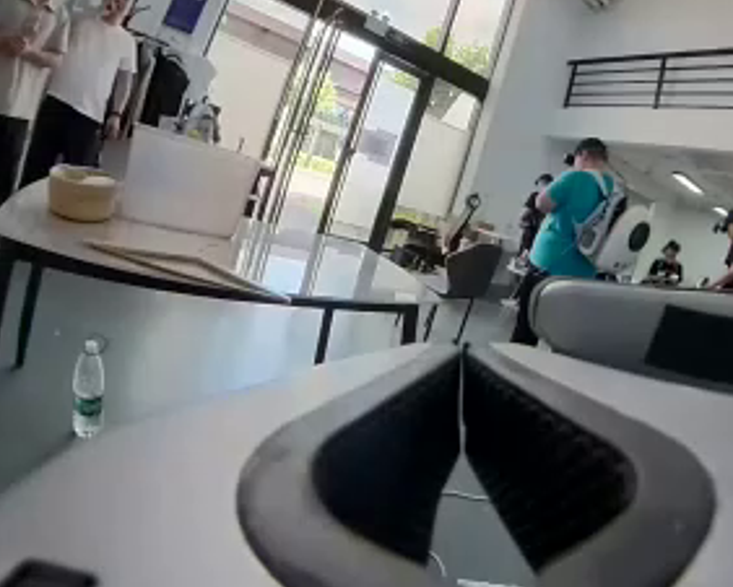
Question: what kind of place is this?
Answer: a bright indoor workspace with big glass doors

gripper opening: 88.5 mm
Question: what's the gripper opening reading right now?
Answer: 88.5 mm

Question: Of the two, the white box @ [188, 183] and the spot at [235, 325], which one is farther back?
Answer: spot at [235, 325]

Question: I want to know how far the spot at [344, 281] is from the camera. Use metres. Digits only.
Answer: 1.15

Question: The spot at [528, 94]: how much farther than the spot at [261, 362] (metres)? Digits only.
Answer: 2.24

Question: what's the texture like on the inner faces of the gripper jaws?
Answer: they're black with a ridged, bumpy texture.

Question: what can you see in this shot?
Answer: there's a plastic bottle, a round container, a white box, tables, chairs, glass doors and several people.

